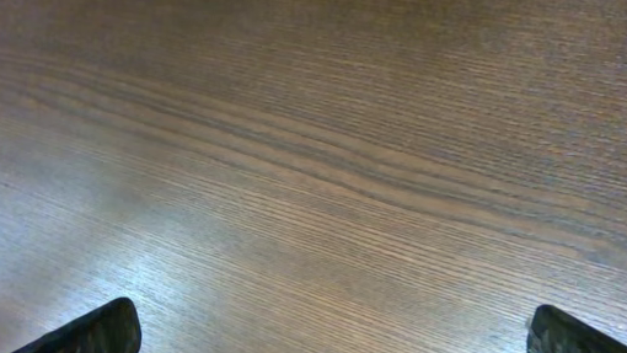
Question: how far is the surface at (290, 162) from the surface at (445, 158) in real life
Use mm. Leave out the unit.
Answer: 87

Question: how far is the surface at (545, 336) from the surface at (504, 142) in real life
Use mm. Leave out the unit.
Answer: 125

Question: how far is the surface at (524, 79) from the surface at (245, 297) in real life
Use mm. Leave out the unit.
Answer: 202

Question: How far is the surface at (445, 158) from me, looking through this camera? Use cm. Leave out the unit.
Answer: 20.2

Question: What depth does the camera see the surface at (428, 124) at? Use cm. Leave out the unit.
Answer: 20.4

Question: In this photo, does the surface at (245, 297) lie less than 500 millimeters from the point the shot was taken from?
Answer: Yes.

